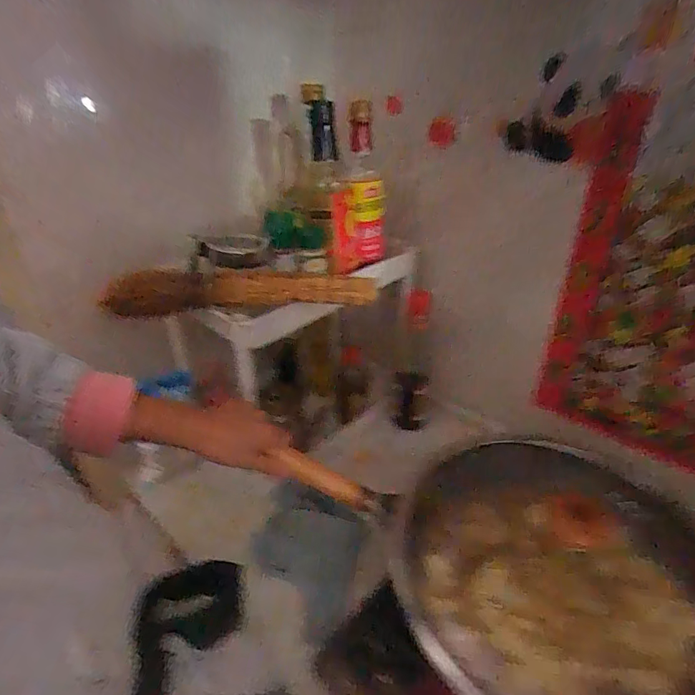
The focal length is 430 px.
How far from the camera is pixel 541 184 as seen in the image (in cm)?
57.1

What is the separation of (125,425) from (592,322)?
57.0cm

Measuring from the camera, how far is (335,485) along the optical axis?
46.6 cm

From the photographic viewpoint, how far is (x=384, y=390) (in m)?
0.745

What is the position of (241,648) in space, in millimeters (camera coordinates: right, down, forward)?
(-106, 300, 427)

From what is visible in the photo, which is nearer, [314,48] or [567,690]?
[567,690]

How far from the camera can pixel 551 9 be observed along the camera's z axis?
31.9 centimetres

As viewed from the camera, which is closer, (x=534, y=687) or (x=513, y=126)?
(x=534, y=687)

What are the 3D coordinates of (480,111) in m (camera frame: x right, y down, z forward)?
(0.145, -0.258, 0.469)

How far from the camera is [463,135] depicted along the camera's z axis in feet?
1.691

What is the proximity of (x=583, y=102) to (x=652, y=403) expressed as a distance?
1.241 feet

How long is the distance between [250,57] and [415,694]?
2.944 ft

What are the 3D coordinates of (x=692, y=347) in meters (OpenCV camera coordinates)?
(0.409, 0.000, 0.508)

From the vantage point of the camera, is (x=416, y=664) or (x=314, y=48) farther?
(x=314, y=48)

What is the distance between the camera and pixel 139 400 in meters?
0.421

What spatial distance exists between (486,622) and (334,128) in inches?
22.76

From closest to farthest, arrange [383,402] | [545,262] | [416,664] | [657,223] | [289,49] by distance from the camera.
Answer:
[416,664], [657,223], [289,49], [545,262], [383,402]

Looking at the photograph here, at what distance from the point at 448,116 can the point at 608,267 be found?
10.55 inches

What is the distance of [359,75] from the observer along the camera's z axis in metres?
0.463

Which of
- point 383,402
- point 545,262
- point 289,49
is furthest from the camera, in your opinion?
point 383,402

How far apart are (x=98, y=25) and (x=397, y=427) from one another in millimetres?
691

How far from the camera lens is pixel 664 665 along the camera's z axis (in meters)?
0.377

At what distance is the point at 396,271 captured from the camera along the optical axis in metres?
0.646
